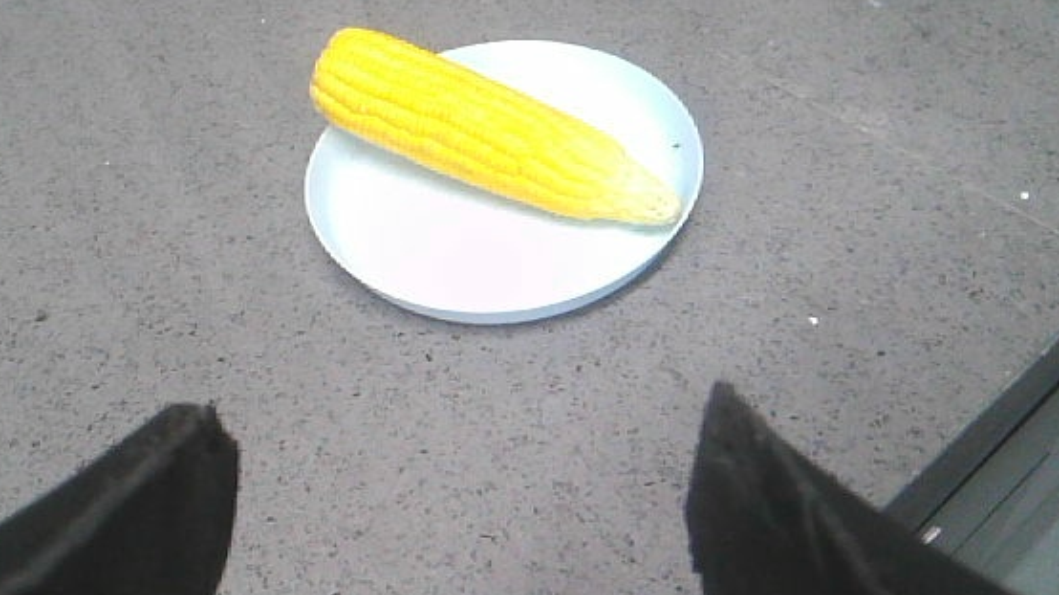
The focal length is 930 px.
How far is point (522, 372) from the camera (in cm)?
37.7
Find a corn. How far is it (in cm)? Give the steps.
Location: (387, 90)
Opposite edges: (318, 59), (675, 220)
Size in the image = sqrt((675 - 318)**2 + (220 - 59)**2) = 392 px
True size ~ 18.0 cm
Distance = focal length * true size / size in the image = 930 * 18.0 / 392 = 42.7 cm
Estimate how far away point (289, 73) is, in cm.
53.9
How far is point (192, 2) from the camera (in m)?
0.61
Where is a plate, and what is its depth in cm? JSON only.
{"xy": [453, 253], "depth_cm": 41.8}
